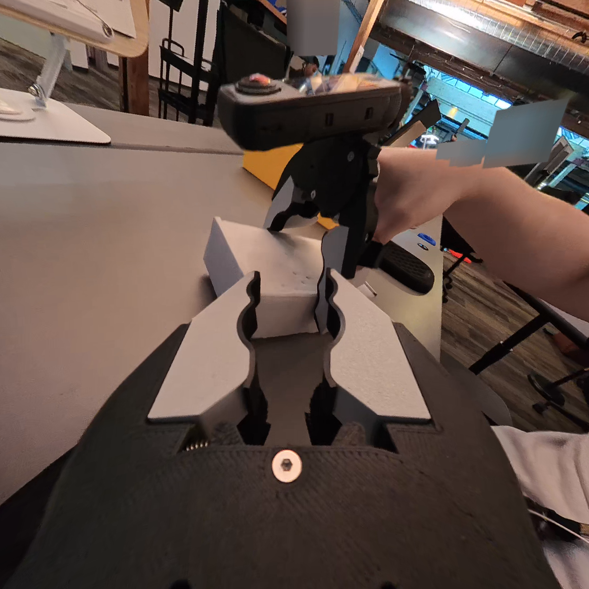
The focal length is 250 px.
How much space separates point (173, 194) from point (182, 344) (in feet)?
1.153

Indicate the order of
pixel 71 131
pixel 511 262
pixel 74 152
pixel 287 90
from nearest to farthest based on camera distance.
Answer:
pixel 287 90
pixel 511 262
pixel 74 152
pixel 71 131

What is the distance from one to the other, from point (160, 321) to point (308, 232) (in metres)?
0.313

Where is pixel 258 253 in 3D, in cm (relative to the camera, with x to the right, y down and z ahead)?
(-3.3, -3.7, 22.4)

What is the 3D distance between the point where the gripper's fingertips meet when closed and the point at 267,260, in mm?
76

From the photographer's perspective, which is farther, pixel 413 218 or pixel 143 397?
pixel 413 218

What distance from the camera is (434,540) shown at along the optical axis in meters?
0.041

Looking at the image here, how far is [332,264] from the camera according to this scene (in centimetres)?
19.9

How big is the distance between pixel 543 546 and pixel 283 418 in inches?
9.23

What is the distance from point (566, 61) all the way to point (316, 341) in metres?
6.534

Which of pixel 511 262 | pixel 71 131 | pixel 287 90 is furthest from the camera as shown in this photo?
pixel 71 131

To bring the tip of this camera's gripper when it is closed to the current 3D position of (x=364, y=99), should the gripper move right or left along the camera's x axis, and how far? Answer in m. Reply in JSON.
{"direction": "right", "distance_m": 0.041}

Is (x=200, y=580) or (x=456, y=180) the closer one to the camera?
(x=200, y=580)

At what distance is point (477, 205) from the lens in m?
0.229

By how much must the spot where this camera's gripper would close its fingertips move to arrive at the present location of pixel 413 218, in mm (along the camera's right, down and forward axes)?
(104, -51, 61)

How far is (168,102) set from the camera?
205.1 cm

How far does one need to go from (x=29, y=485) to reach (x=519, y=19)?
21.960 feet

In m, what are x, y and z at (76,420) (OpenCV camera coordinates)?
(-0.124, 0.071, 0.140)

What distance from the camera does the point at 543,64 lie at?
4.087 metres

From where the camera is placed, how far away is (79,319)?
0.595ft

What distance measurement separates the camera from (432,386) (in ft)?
0.230

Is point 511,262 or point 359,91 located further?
point 511,262

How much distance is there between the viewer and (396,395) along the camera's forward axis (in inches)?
2.66

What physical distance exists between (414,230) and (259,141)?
35.12 inches

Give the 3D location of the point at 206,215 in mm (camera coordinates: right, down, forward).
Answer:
(-127, -114, 357)

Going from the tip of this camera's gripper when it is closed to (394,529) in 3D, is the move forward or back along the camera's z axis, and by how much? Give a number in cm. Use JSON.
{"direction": "back", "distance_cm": 11.1}

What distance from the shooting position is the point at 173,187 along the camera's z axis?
377 millimetres
